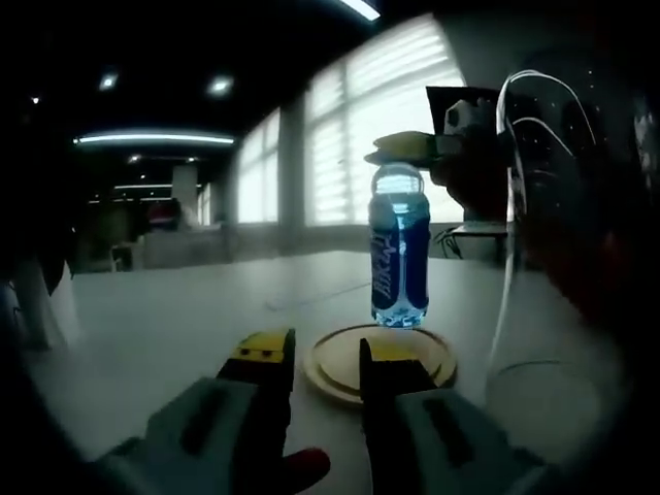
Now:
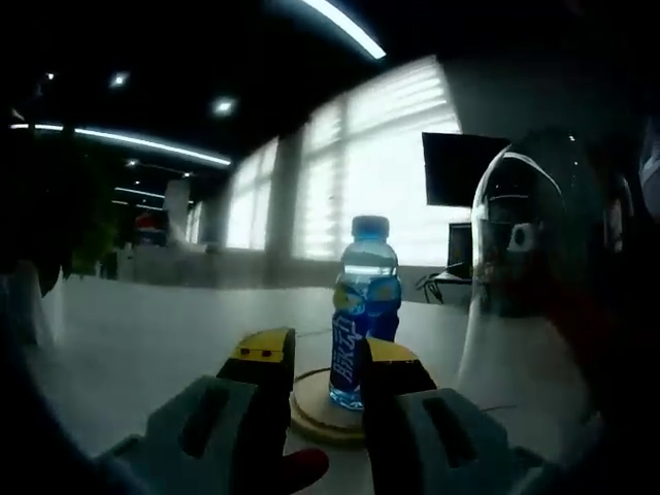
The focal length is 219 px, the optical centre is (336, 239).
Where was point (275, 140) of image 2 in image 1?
[277, 112]
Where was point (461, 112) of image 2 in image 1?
[464, 66]
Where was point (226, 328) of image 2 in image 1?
[244, 299]
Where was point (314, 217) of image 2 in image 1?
[324, 182]
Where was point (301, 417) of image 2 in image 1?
[325, 381]
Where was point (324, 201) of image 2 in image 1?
[333, 166]
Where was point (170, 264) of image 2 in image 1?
[184, 246]
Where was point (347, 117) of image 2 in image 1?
[347, 80]
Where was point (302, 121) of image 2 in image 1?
[302, 89]
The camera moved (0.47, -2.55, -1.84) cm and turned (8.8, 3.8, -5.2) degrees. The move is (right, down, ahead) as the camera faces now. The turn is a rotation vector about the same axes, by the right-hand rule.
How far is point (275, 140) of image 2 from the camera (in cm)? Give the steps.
In image 1: (277, 112)
Lens distortion: too large to triangulate
Estimated depth ≈ 305.6 cm
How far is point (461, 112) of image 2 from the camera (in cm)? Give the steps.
In image 1: (464, 66)
Lens distortion: too large to triangulate
Estimated depth ≈ 120.2 cm
